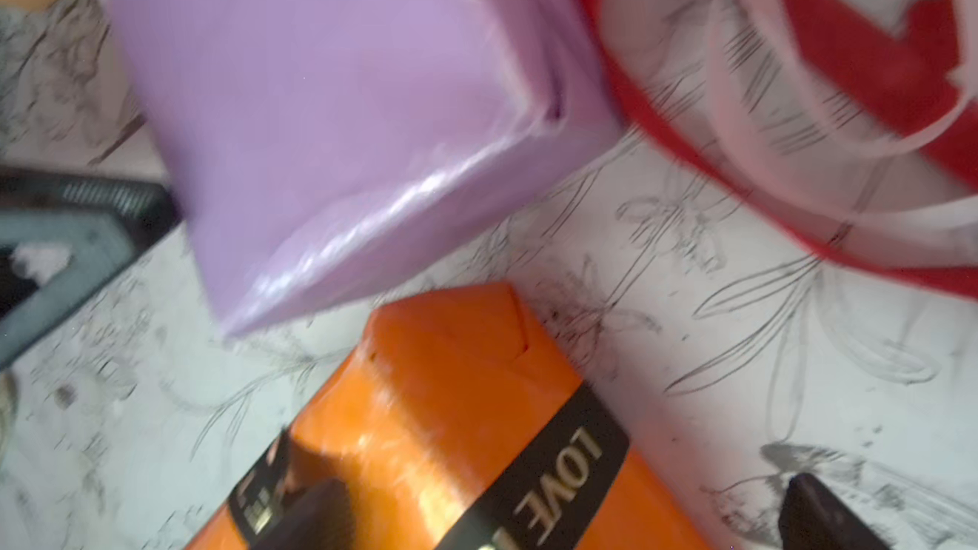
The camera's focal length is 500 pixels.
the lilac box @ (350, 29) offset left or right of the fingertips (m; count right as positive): -0.056
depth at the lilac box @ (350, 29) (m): 0.128
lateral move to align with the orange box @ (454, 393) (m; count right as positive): -0.031
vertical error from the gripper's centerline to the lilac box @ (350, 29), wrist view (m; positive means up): 0.072
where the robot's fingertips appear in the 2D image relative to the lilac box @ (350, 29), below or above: below
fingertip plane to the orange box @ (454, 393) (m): 0.041
